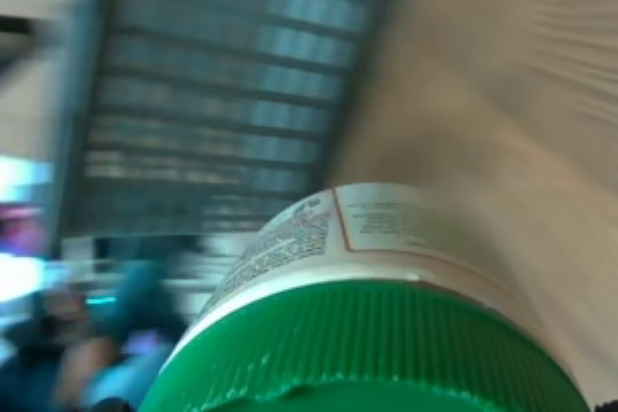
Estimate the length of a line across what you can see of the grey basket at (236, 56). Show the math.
Actual size ≈ 26.5 cm
Edge pixels: (72, 31), (362, 76)
Size in the image = sqrt((362 - 72)^2 + (76 - 31)^2) = 293 px
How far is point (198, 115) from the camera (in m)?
0.591
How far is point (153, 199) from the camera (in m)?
0.621
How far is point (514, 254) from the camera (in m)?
0.443
